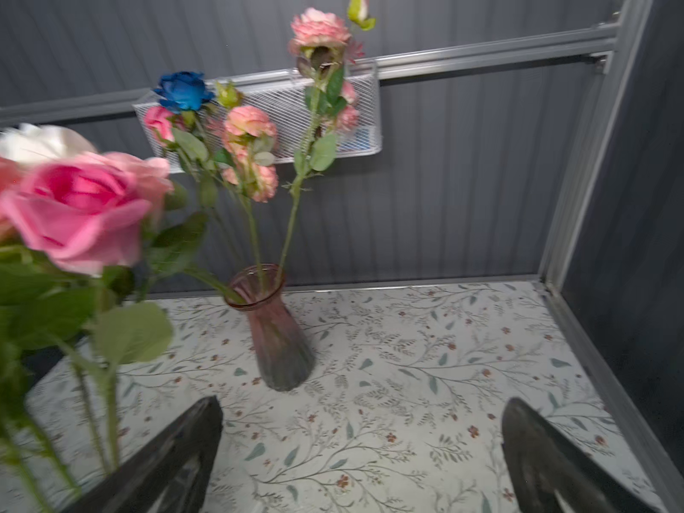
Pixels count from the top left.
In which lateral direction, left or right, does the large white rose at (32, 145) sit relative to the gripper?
It's left for the large white rose at (32, 145).
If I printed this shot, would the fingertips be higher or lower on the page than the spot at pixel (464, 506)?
In the shot, the fingertips appear higher than the spot at pixel (464, 506).
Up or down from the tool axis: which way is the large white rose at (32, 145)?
It's up.
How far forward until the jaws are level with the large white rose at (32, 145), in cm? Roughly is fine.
About 13 centimeters along the axis.
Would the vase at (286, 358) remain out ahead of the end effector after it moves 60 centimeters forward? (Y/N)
N
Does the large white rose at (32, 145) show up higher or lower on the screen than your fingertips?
In the image, the large white rose at (32, 145) appears higher than the fingertips.
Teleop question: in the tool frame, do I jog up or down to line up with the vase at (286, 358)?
It's down in the gripper's frame.
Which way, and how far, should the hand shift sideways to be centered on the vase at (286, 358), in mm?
That's 125 millimeters left.
